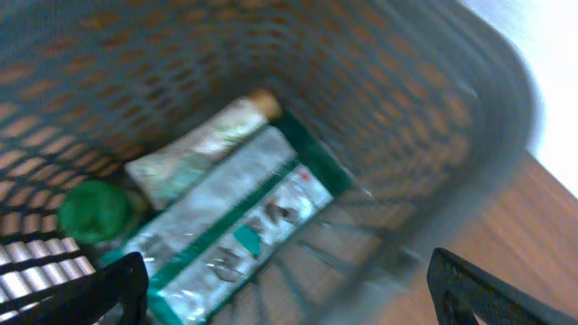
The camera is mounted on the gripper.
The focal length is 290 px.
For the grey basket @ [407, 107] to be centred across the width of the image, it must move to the left.
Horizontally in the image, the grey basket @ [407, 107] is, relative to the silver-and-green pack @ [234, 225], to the right.
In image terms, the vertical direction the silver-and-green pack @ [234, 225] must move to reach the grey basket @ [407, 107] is up.
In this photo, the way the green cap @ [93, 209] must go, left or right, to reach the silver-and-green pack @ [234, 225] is right.
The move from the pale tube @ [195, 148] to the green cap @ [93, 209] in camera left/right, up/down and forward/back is 86 millimeters to the left, 69 millimeters down and 75 millimeters back.
